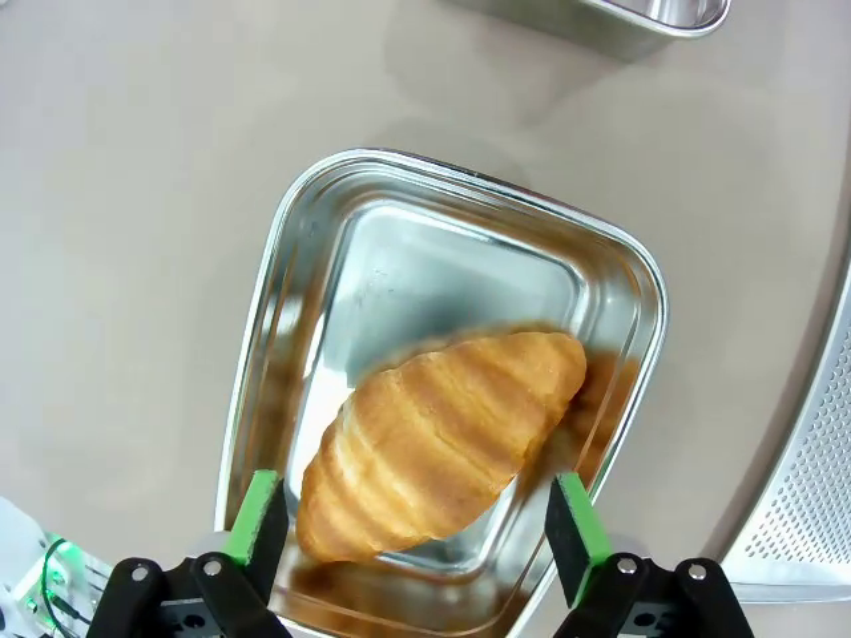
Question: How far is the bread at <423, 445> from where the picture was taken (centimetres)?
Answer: approx. 16.4 centimetres

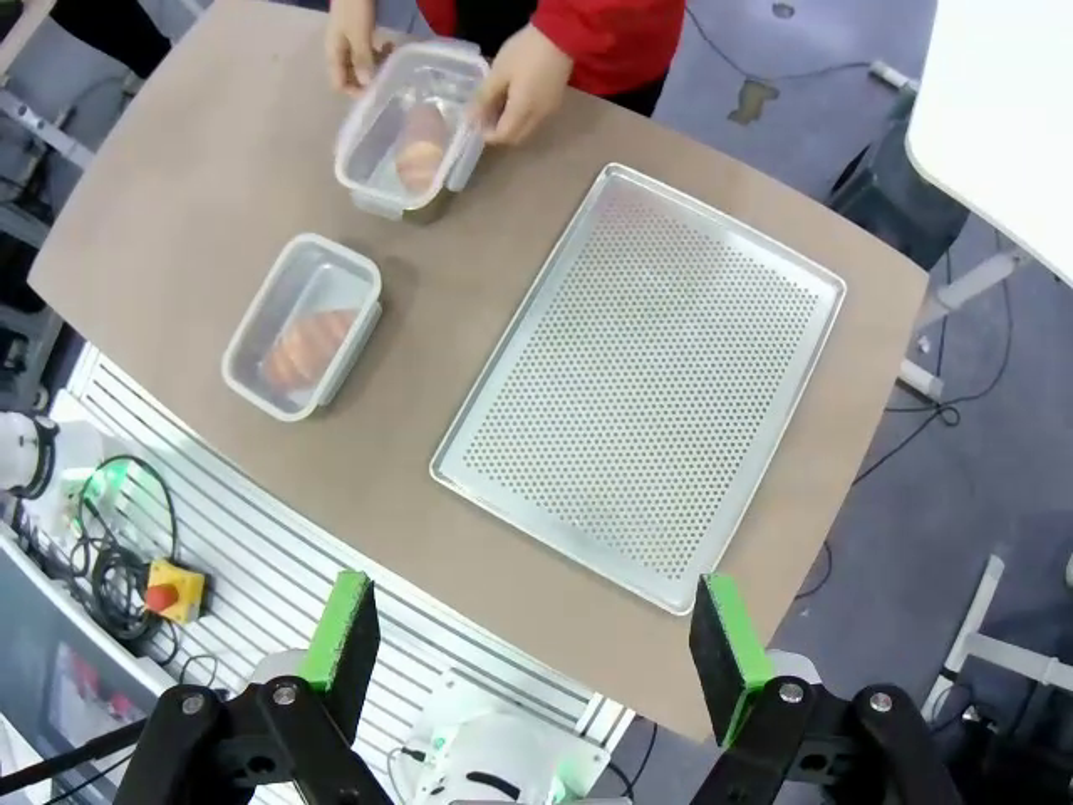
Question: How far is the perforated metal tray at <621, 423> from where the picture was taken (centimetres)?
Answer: approx. 62.2 centimetres

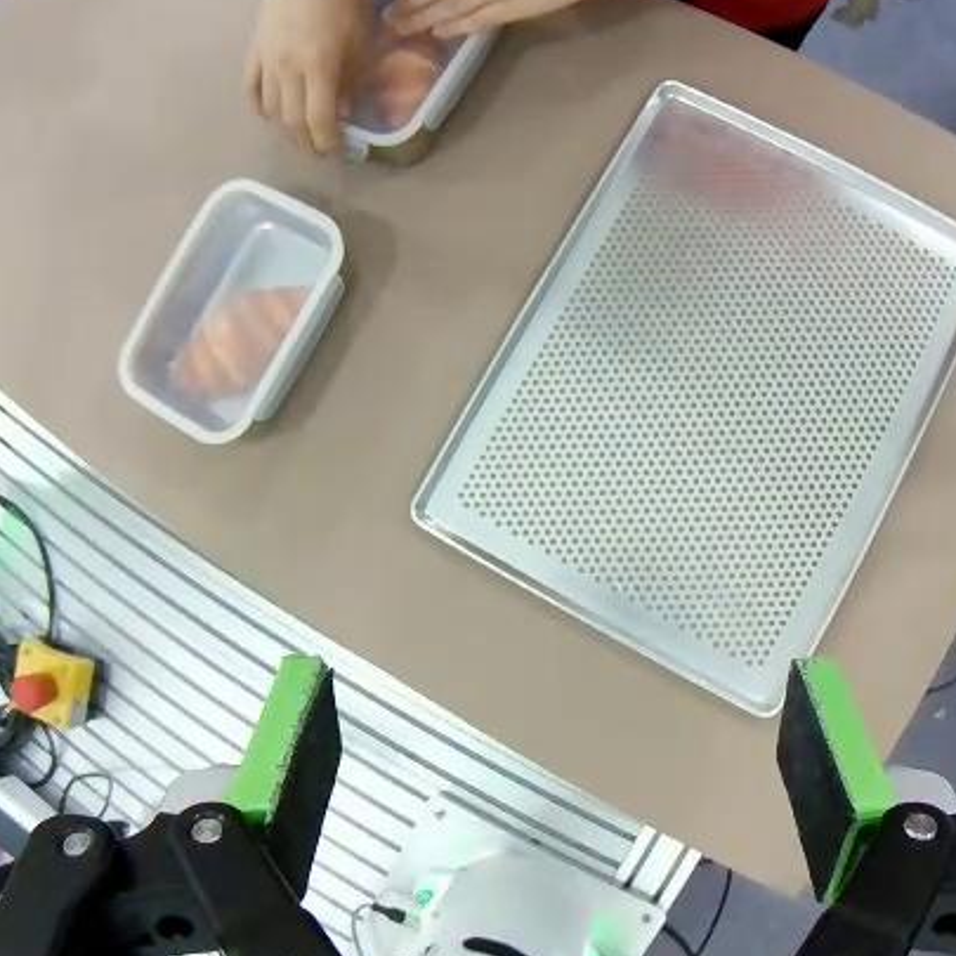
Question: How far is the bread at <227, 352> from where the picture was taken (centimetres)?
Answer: approx. 61.9 centimetres

